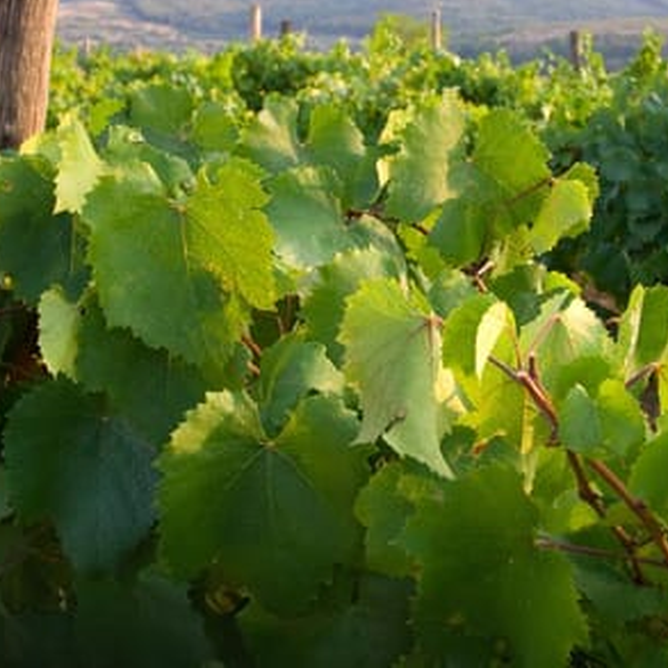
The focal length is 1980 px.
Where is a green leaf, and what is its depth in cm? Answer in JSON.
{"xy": [263, 498], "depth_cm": 123.8}
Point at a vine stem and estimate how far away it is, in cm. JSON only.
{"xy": [614, 486], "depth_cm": 117.7}
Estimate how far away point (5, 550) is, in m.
1.342
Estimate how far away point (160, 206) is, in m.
1.264
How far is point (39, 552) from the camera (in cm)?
135.4
